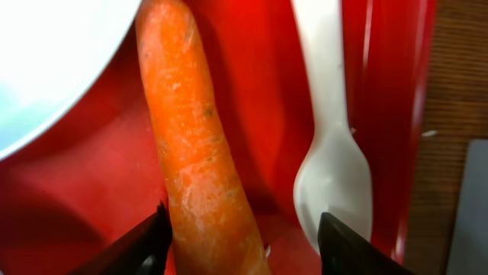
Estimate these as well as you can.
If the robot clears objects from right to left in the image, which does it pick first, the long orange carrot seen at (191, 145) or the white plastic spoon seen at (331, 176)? the white plastic spoon
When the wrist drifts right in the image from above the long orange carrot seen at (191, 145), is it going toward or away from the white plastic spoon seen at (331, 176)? toward
